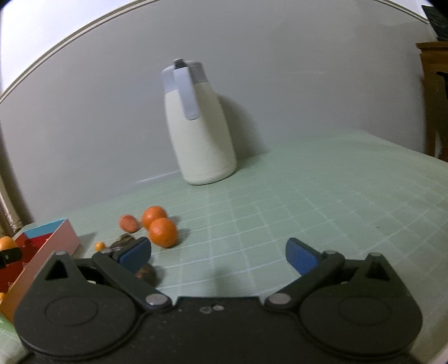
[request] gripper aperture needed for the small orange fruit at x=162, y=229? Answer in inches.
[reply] 1.5 inches
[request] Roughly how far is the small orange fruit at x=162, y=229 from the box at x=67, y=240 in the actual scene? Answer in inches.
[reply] 8.1 inches
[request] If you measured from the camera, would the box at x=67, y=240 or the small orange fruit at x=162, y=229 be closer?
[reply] the small orange fruit
